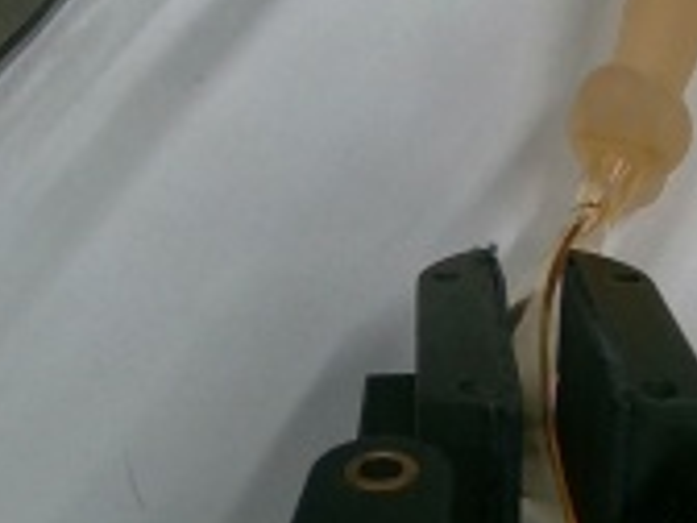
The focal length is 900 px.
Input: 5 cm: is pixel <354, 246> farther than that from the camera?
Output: Yes.
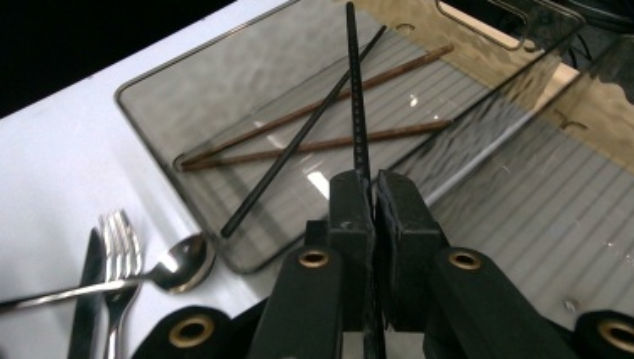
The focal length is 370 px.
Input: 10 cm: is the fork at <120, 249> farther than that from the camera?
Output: Yes.
